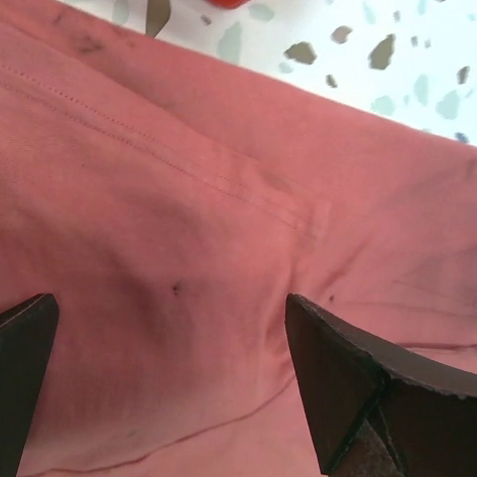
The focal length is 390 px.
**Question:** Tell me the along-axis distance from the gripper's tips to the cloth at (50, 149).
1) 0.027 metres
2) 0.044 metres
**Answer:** 2

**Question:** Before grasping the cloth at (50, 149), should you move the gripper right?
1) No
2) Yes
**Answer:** 1

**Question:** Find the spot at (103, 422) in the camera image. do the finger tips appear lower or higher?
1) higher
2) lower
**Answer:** 1

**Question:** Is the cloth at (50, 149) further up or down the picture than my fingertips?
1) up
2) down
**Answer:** 1

